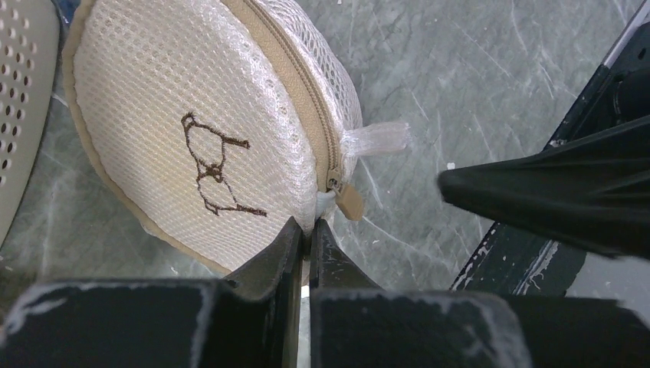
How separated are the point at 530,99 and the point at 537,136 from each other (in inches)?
1.57

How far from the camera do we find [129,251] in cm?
24.5

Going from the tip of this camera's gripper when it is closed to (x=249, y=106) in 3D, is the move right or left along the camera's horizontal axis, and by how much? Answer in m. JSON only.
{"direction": "left", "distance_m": 0.021}

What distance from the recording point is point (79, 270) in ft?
0.776

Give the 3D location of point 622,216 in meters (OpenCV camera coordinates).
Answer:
(0.068, 0.007, 0.075)

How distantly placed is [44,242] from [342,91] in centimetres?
24.0

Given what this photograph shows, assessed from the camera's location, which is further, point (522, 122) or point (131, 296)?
point (522, 122)

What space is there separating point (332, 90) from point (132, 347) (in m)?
0.106

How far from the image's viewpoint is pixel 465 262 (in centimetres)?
31.8

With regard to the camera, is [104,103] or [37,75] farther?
[37,75]

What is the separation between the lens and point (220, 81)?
0.122m

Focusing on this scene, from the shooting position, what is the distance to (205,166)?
0.151 meters

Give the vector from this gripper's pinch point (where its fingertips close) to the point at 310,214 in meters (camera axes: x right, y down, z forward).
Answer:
(0.001, -0.007, -0.022)

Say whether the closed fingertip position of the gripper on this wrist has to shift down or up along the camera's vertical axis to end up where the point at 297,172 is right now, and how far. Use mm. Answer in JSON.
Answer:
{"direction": "up", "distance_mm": 22}

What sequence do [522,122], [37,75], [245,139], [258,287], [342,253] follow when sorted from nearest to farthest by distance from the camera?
[258,287]
[342,253]
[245,139]
[37,75]
[522,122]

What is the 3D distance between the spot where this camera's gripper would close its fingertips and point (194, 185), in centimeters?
6.1

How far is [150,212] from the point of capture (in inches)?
7.41

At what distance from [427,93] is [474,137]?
6.5 cm

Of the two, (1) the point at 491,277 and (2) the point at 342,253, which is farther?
(1) the point at 491,277

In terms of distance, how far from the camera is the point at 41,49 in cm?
20.9

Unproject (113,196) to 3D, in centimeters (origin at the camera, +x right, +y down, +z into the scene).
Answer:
(-15.6, 0.8, 24.3)

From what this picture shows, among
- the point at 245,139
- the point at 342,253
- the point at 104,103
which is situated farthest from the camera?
the point at 104,103

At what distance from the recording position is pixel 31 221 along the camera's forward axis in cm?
22.9

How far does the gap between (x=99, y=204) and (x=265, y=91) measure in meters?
0.199

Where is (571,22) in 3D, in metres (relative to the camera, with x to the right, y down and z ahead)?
(0.268, -0.177, 0.355)

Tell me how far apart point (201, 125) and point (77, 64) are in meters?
0.072

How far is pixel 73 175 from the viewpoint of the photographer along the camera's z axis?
0.236 meters
